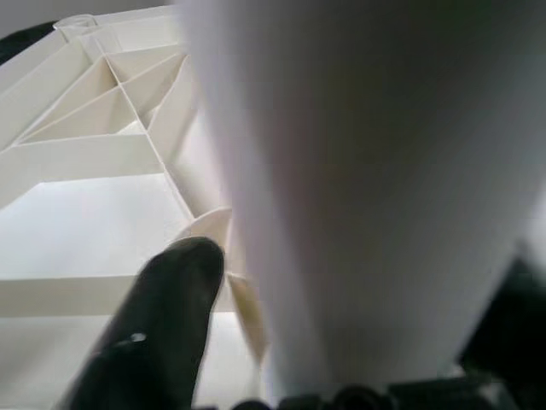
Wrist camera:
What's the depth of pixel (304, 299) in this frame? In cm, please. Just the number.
7.7
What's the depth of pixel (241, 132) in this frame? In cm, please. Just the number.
8.1
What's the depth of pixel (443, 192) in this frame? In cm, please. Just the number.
7.1
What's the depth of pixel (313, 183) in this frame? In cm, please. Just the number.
7.1
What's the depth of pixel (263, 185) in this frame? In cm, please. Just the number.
7.5
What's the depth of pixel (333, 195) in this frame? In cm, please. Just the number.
7.1
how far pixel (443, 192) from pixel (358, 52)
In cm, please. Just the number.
3.3
